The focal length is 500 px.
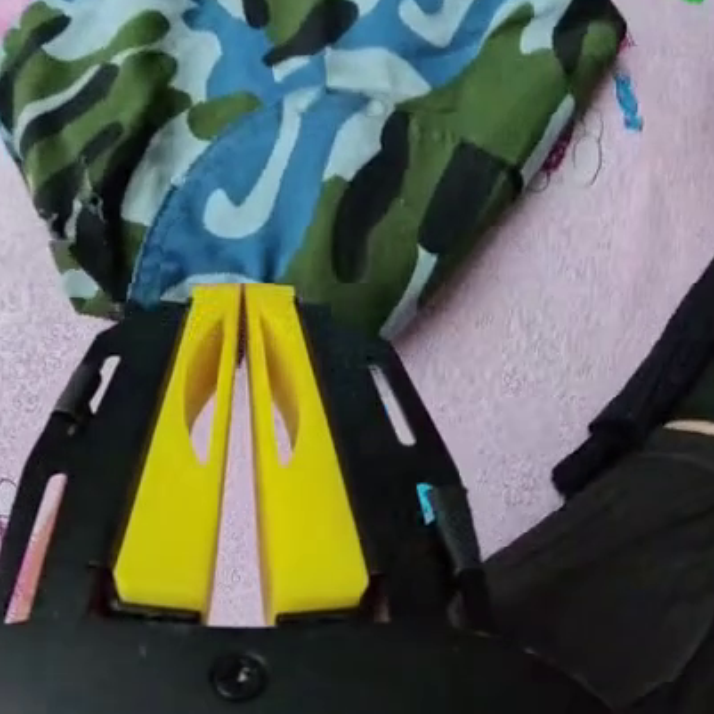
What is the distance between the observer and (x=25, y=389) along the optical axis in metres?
0.265

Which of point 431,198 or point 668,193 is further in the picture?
point 668,193

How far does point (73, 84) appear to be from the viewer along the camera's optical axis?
201 millimetres

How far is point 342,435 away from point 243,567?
25.3 centimetres

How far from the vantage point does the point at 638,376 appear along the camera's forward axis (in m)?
0.335

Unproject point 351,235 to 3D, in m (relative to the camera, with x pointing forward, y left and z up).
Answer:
(0.228, 0.001, 0.055)

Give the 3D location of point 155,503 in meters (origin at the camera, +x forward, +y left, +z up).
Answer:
(0.070, 0.029, -0.023)

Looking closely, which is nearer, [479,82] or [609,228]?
[479,82]

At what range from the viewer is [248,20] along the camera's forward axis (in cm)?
22.6

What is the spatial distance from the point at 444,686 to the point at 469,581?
2.1 cm

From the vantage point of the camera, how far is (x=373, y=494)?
0.264 feet

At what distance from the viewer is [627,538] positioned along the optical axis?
24.7cm

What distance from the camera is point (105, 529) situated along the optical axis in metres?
0.065

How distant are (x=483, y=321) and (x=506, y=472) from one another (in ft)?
0.332

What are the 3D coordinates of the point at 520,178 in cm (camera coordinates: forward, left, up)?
(28.0, -9.9, 10.0)

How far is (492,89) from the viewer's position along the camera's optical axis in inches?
10.58

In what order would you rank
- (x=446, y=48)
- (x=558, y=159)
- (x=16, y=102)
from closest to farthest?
(x=16, y=102) < (x=446, y=48) < (x=558, y=159)

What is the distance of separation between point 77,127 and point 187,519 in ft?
0.720

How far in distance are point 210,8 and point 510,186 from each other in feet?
0.637

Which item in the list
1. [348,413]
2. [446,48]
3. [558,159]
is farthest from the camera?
[558,159]

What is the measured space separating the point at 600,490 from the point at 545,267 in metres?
0.145

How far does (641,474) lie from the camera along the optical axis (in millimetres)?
286

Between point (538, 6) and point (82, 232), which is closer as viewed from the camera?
point (82, 232)
